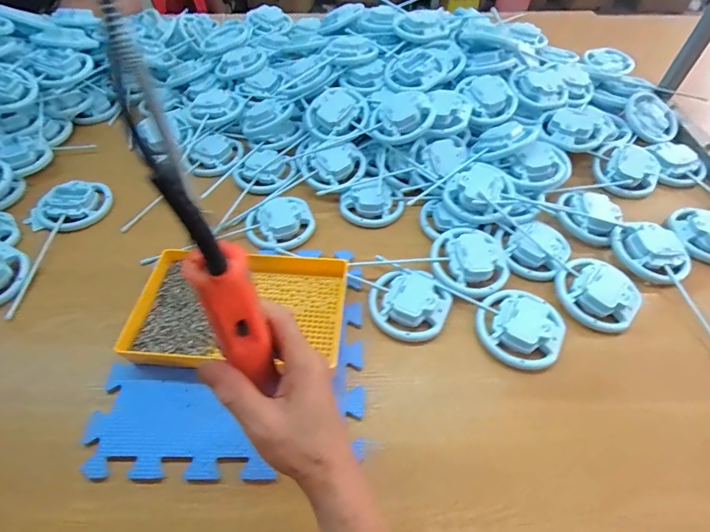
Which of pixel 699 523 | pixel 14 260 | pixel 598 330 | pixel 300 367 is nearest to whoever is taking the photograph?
pixel 300 367

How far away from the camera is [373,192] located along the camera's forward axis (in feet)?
1.952

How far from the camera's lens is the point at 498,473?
15.55 inches

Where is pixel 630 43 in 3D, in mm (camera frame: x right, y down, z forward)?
(810, -654, 1144)

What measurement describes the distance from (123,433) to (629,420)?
1.792 ft

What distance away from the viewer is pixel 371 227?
0.604m

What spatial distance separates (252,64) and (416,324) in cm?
63.0

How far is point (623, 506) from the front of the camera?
37.3cm

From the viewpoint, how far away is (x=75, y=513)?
374mm

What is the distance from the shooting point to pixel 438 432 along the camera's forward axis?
0.419m

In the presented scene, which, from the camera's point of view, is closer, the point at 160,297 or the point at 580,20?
the point at 160,297

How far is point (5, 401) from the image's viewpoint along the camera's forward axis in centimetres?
44.6

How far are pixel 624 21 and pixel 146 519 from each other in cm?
154.7

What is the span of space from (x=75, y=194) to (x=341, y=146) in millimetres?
424

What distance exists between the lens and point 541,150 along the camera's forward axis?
1.982ft

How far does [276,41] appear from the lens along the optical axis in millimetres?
852

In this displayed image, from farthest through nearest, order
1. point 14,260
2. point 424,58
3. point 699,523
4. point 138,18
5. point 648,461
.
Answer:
point 138,18
point 424,58
point 14,260
point 648,461
point 699,523

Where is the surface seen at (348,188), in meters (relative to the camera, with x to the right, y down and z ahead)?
(-0.010, -0.123, 0.613)

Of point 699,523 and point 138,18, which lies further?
point 138,18

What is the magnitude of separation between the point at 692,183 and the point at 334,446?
74.8 cm

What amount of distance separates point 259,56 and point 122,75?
28.7 cm

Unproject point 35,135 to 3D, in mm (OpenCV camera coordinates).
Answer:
(-569, -232, 693)

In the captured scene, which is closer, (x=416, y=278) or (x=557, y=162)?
(x=416, y=278)
